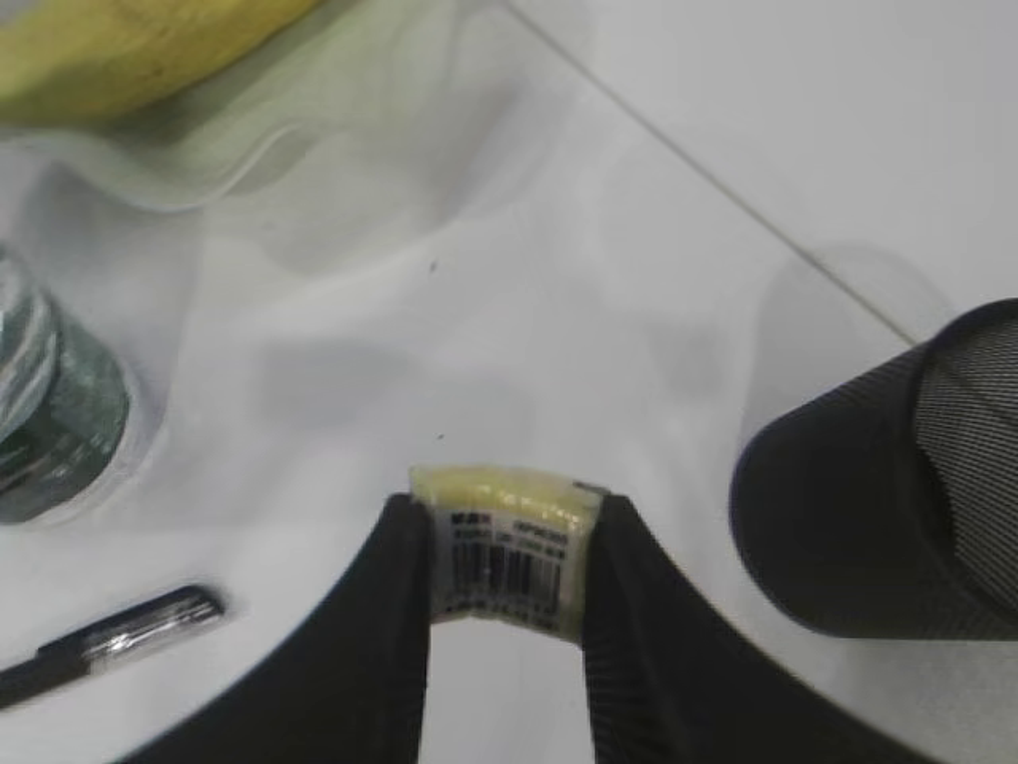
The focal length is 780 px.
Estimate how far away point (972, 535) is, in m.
0.266
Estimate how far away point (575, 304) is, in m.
0.291
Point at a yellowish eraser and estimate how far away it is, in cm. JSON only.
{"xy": [506, 549], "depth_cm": 11.1}
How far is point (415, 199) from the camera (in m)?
0.296
